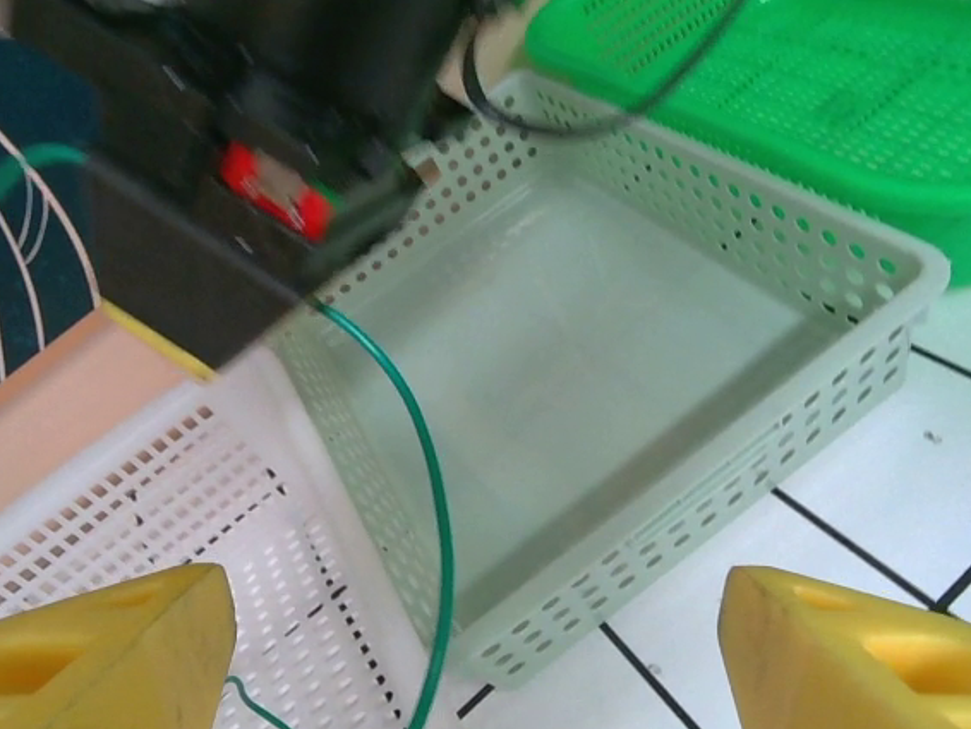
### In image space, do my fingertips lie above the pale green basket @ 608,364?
no

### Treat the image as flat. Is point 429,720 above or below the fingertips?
below

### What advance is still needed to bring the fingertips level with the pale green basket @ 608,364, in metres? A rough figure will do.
0.28 m

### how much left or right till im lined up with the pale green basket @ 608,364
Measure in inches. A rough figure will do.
3 in to the right

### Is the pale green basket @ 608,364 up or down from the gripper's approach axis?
down

